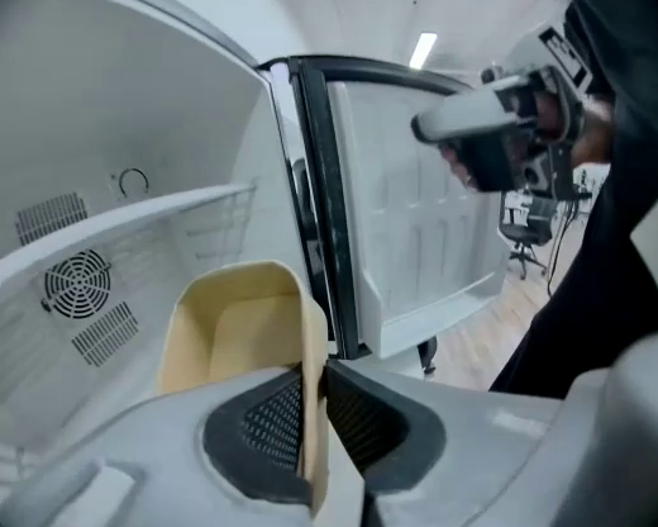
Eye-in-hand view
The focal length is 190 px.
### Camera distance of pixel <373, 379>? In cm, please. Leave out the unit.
8.2

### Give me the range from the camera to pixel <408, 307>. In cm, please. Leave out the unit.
34.3

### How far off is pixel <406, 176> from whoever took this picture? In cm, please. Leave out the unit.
24.9

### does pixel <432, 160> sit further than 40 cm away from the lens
nope

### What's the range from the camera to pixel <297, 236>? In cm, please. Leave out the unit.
24.0

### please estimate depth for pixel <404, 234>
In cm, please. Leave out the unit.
28.1

